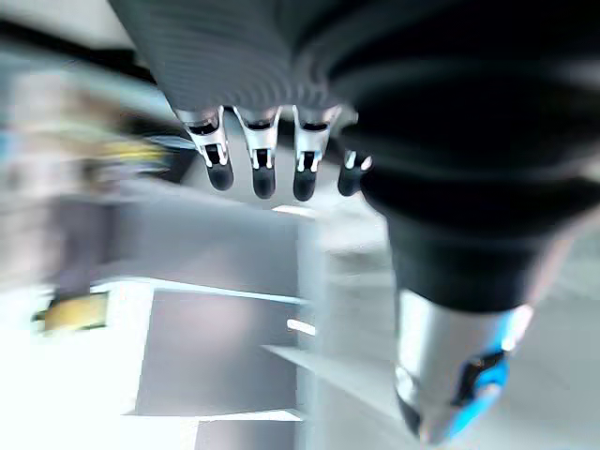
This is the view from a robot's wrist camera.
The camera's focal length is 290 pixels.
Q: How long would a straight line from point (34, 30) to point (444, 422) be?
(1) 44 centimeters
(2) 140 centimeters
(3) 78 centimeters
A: 1
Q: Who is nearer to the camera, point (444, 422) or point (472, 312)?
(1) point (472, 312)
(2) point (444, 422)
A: 1
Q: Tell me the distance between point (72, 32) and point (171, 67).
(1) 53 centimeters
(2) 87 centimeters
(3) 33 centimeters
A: 3
